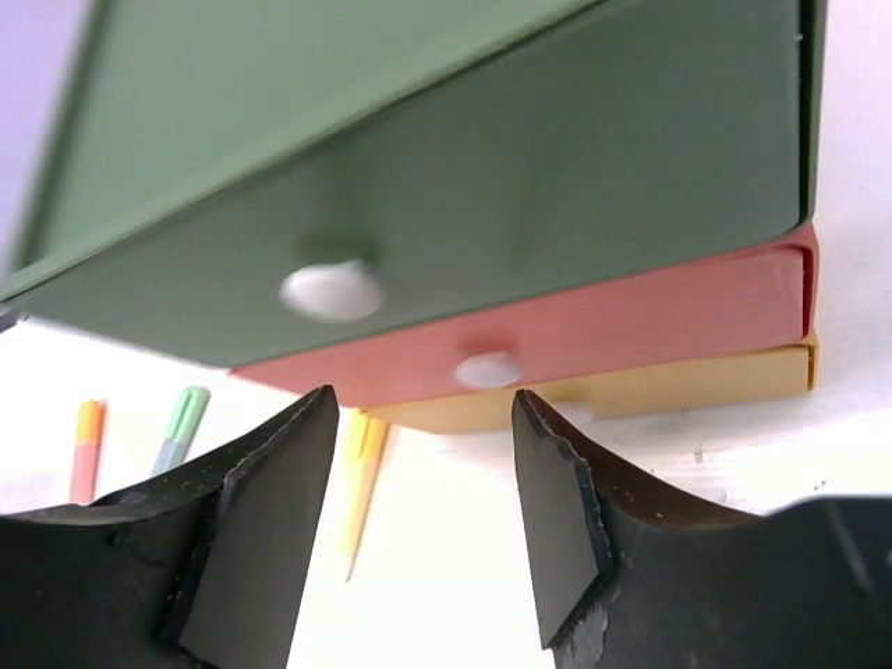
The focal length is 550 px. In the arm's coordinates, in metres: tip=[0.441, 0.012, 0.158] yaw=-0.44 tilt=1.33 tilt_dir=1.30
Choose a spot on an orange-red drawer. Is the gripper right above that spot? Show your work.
Orange-red drawer: at (744, 300)
Spot straight below the gripper: (600, 476)
Gap right in the image ≈ 0.080 m
Gap up in the image ≈ 0.018 m
Image right, in the arm's axes = (cos(yaw), sin(yaw)) = (cos(-0.44), sin(-0.44)) = (0.905, -0.426)
Image up, in the arm's axes = (-sin(yaw), cos(yaw)) = (0.426, 0.905)
Move = gap right * image right + gap up * image up = 0.080 * (0.905, -0.426) + 0.018 * (0.426, 0.905) = (0.080, -0.018) m
Target = tip + move = (0.441, 0.012) + (0.080, -0.018) = (0.521, -0.006) m
Distance to move = sqrt(0.080^2 + (-0.018)^2) = 0.082 m
Lined up (within 0.02 m)? 0.082 >= 0.02, so no
